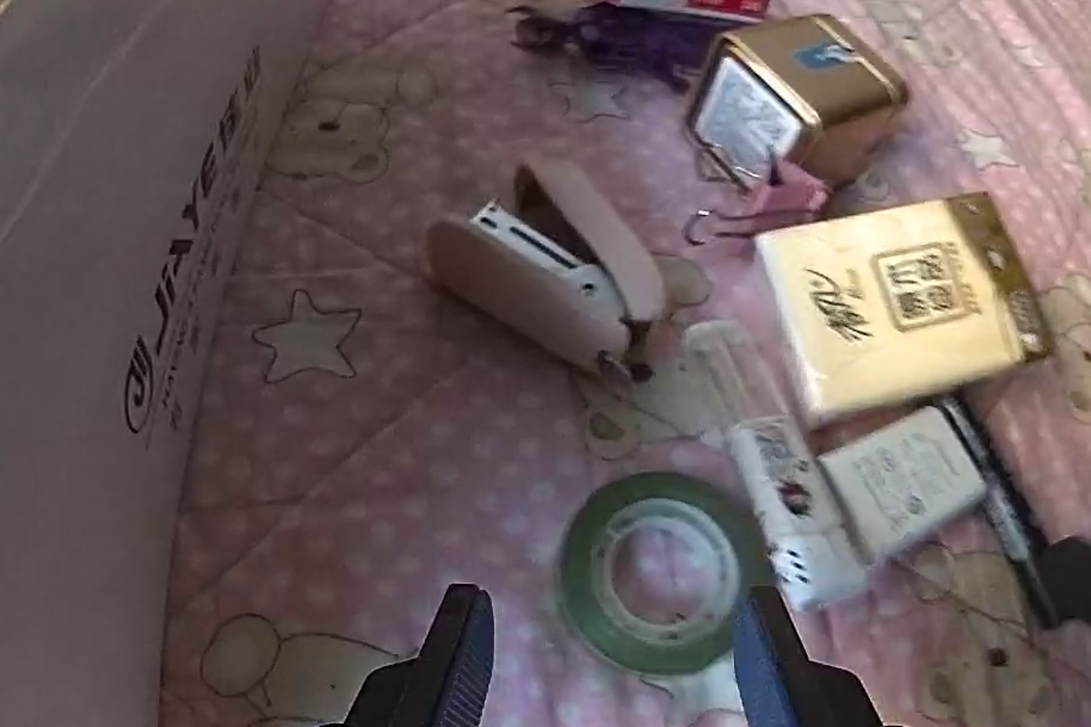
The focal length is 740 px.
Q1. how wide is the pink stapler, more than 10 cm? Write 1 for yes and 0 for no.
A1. 0

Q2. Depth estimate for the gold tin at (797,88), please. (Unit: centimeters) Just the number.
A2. 19.2

